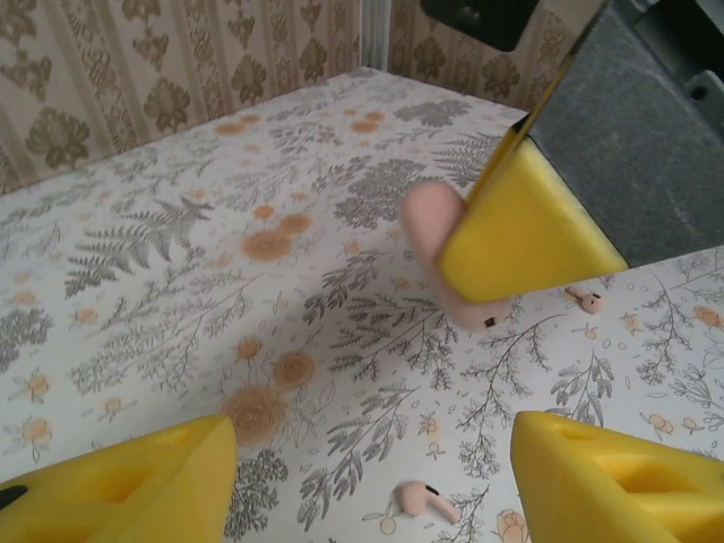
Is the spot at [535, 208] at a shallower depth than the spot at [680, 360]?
yes
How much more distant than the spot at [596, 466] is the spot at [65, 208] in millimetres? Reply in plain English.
With the spot at [596, 466] set to zero depth, the spot at [65, 208] sits at 373 mm.
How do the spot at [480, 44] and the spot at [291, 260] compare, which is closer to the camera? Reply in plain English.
Of the spot at [291, 260] and the spot at [480, 44], the one nearer the lens is the spot at [291, 260].
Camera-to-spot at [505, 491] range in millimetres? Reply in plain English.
The depth at the spot at [505, 491] is 244 mm.
